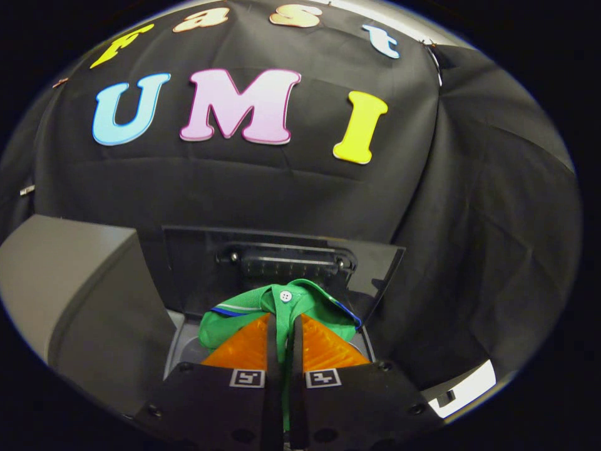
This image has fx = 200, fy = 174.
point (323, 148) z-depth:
65.3 cm.
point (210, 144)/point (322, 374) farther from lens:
Point (210, 144).
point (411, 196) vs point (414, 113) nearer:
Point (414, 113).
